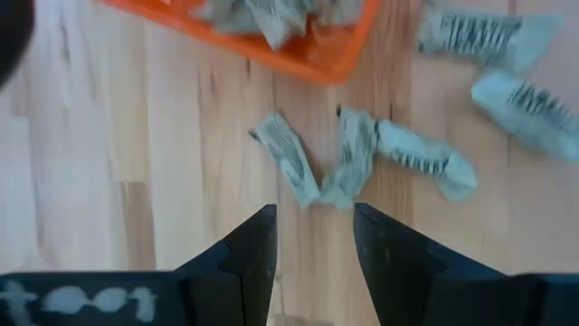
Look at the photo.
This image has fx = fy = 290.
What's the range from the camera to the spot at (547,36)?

About 132 mm

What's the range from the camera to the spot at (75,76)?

About 231 mm

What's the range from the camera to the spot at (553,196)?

About 136 mm

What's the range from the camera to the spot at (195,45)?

About 194 mm

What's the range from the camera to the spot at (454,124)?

About 148 mm

